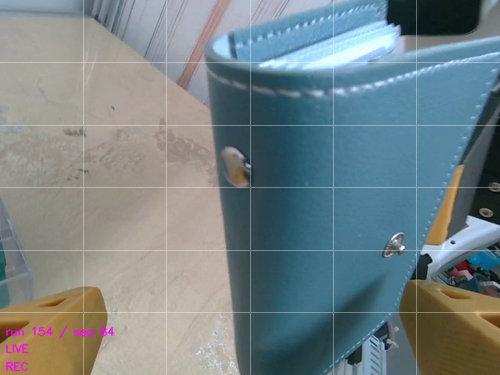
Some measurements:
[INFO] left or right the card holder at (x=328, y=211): right
